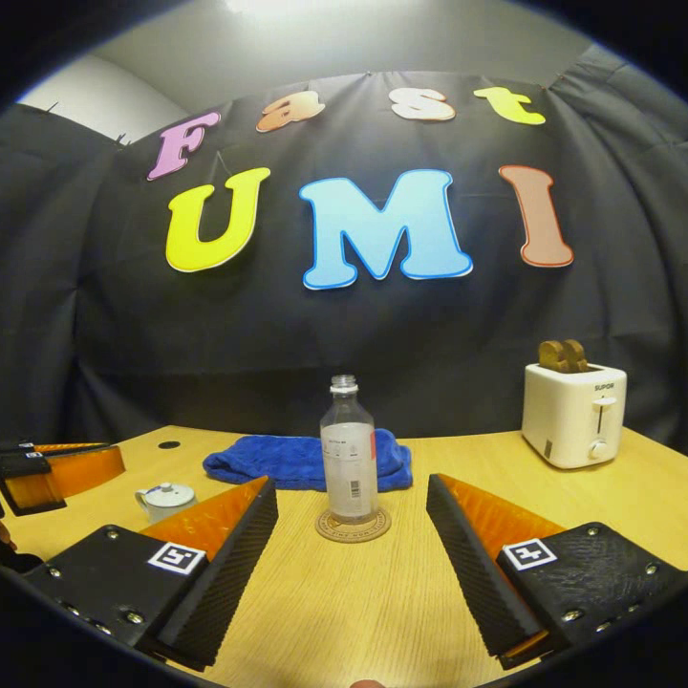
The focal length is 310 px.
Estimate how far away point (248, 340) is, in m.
0.701
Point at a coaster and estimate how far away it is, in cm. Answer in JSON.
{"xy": [340, 531], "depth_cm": 30.4}
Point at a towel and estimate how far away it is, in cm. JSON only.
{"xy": [264, 455], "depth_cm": 49.3}
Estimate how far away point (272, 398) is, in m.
0.704
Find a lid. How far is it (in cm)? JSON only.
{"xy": [166, 495], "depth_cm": 27.0}
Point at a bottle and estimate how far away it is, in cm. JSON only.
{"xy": [349, 431], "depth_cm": 30.9}
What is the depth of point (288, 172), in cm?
65.7
